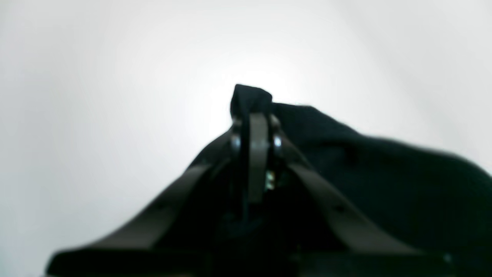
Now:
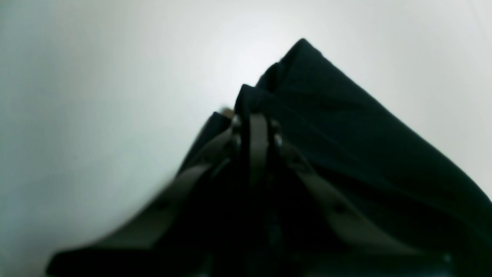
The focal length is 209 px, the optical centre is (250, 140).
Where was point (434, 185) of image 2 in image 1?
out of view
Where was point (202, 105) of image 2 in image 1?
out of view
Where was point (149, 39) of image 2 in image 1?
out of view
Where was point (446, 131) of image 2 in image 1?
out of view
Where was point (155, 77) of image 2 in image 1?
out of view
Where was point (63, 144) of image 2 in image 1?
out of view
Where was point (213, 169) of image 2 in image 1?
on the gripper
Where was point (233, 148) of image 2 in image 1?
on the gripper
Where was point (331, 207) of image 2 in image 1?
on the gripper
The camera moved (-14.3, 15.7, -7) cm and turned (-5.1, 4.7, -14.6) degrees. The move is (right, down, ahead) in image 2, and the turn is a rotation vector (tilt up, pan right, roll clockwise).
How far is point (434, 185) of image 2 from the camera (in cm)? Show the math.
In image 1: out of view, so can't triangulate
Depth ≈ 17.2 cm
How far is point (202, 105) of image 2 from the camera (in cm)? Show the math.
In image 1: out of view, so can't triangulate
Depth ≈ 14.3 cm
